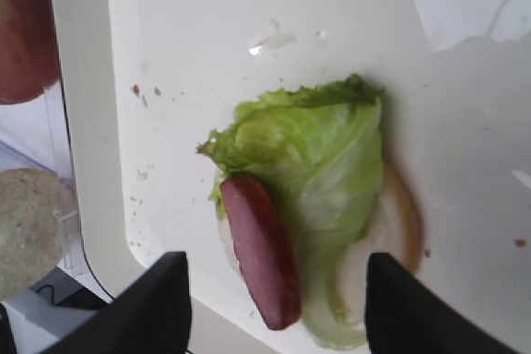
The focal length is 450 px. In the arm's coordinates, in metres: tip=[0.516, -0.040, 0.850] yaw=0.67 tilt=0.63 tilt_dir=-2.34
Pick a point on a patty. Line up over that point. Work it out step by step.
Patty: at (262, 245)
Spot straight below the gripper: (349, 218)
Gap right in the picture ≈ -0.025 m
Gap up in the picture ≈ -0.014 m
Picture right, in the arm's axes = (cos(yaw), sin(yaw)) = (cos(0.67), sin(0.67)) = (0.784, 0.621)
Picture up, in the arm's axes = (-sin(yaw), cos(yaw)) = (-0.621, 0.784)
Move = gap right × picture right + gap up × picture up = -0.025 × (0.784, 0.621) + (-0.014) × (-0.621, 0.784) = (-0.011, -0.027) m
Target = tip + move = (0.516, -0.040) + (-0.011, -0.027) = (0.505, -0.067) m
Distance to move = √((-0.011)² + (-0.027)²) = 0.029 m
Lined up to begin with (within 0.02 m)? 0.029 ≥ 0.02, so no
